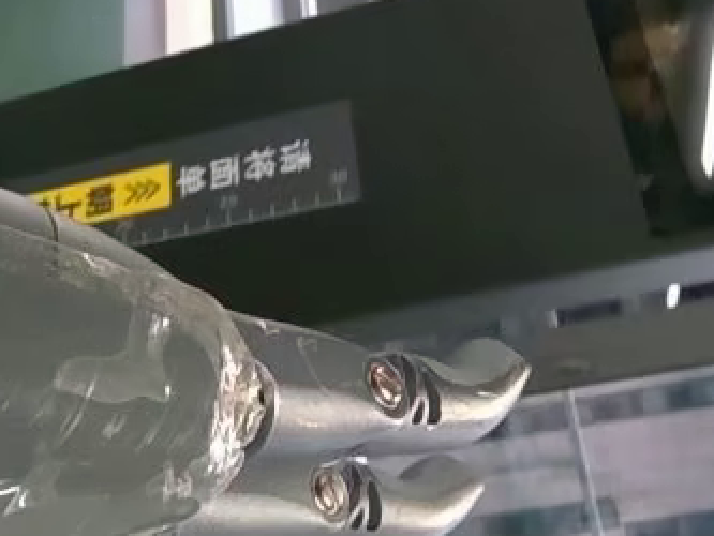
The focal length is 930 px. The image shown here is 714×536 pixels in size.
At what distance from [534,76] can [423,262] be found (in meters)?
0.09

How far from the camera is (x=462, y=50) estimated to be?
0.37 m

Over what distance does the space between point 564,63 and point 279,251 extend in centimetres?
13.2

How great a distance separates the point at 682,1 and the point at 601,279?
0.12m

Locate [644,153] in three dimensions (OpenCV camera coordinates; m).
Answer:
(0.103, -0.042, 0.335)

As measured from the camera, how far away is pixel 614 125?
342 mm

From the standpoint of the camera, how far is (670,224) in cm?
32.5

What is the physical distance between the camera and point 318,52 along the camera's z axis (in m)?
0.39

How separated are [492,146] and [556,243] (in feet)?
0.15

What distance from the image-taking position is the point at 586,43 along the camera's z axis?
1.167 feet

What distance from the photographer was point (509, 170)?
346mm

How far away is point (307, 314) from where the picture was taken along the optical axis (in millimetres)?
349

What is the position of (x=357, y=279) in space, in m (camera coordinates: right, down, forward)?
(-0.001, 0.004, 0.348)

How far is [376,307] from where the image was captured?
343mm

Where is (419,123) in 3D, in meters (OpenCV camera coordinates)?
(0.024, -0.057, 0.362)

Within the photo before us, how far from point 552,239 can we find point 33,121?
0.24m

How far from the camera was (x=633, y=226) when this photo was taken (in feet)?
1.07
